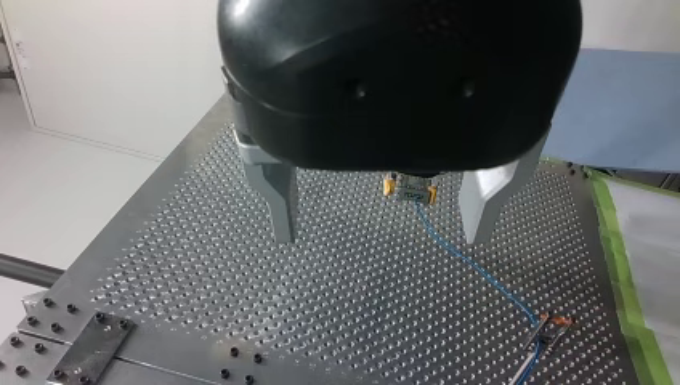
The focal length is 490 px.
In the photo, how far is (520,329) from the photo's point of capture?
703 mm

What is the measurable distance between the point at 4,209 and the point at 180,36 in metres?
0.828

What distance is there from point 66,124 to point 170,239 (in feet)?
4.961

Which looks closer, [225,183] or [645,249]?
[225,183]

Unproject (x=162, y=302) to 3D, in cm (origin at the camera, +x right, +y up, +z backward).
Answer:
(-23.9, -12.4, -64.0)

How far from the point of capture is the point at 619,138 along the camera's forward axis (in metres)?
1.143

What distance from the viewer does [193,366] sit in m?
0.578

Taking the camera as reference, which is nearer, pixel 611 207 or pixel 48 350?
pixel 48 350

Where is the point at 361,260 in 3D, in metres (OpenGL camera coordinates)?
(0.025, -0.082, -0.757)

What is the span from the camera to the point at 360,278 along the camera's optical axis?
728mm

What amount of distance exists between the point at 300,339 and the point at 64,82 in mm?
1659

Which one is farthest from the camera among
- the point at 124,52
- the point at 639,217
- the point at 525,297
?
the point at 124,52

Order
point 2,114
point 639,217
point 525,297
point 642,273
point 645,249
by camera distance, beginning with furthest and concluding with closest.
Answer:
point 2,114 → point 639,217 → point 645,249 → point 642,273 → point 525,297

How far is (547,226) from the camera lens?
0.901m

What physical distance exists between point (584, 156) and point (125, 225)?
963 mm

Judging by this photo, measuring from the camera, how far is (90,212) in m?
1.688

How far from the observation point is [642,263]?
86.7 centimetres

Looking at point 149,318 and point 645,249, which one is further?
point 645,249

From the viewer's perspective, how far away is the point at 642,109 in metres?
1.198

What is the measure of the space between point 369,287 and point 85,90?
158.6 centimetres

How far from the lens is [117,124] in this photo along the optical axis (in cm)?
188.4

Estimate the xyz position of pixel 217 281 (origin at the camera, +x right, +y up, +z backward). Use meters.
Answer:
(-0.179, -0.103, -0.681)

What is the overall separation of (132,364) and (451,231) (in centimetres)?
53.2
